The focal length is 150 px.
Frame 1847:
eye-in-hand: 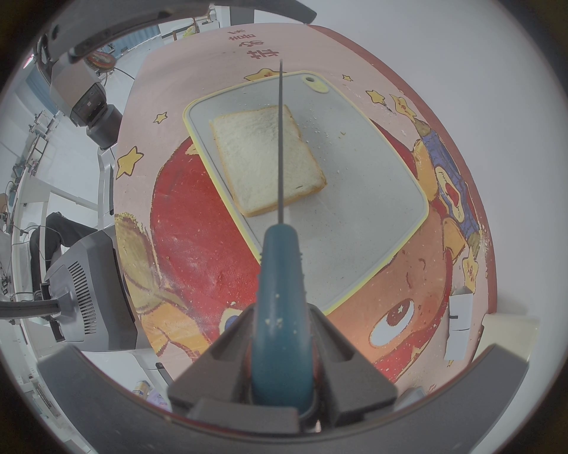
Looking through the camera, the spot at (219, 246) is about 0.11 meters away.
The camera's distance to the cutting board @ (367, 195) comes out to 0.13 meters.
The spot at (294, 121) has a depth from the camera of 0.13 meters.
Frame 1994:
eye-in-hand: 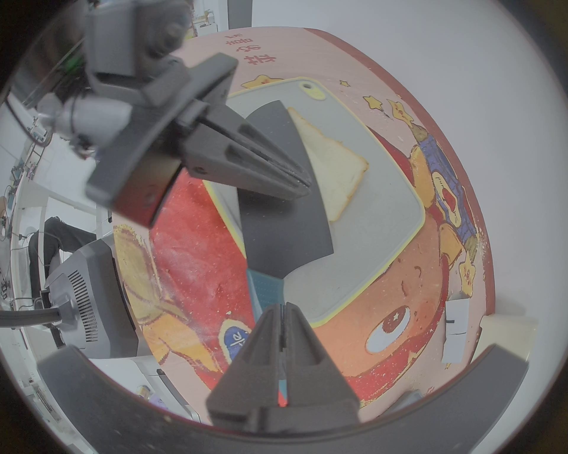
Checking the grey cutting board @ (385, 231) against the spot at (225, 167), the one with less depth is the spot at (225, 167).
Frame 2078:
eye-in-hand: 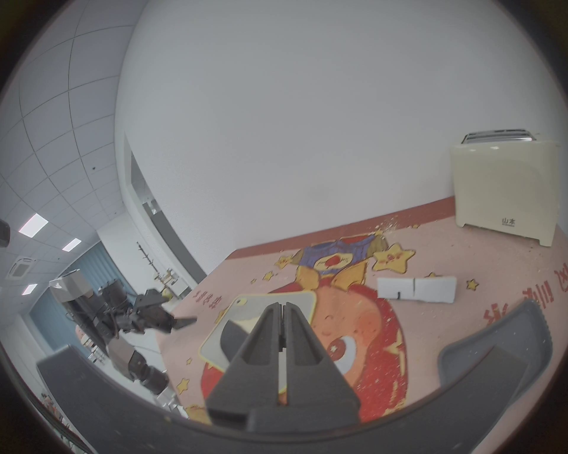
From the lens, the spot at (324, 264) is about 0.36 meters away.
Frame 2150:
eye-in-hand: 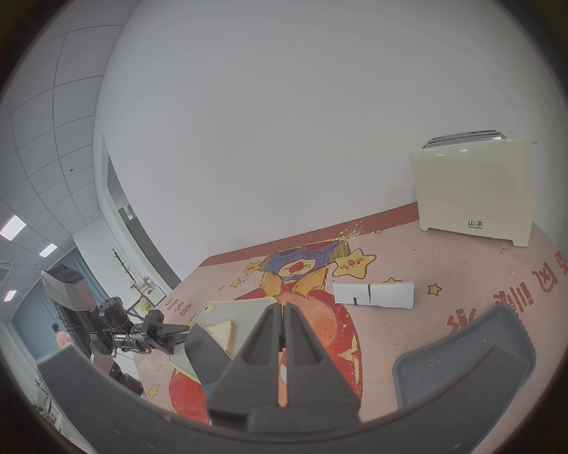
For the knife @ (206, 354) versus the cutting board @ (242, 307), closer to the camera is the knife.
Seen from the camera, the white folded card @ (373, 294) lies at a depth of 0.18 meters.
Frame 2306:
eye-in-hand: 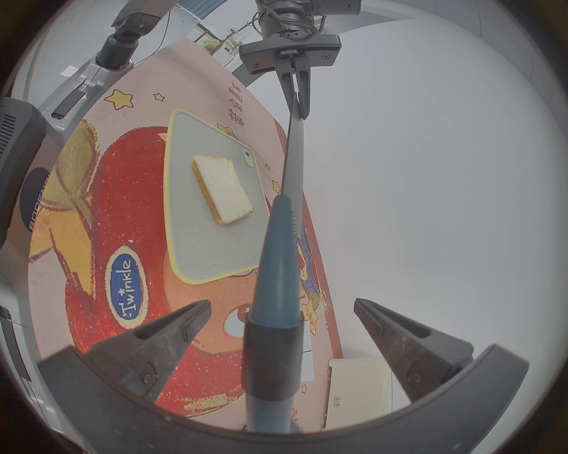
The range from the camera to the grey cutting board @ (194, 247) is 0.15 meters.
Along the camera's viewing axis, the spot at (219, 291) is 0.16 meters out.
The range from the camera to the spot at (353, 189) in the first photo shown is 0.13 meters.
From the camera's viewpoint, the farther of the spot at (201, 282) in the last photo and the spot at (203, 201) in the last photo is the spot at (203, 201) in the last photo.
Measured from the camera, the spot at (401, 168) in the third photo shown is 0.31 meters away.
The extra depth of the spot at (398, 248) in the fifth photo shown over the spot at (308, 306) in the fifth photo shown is 0.07 meters.
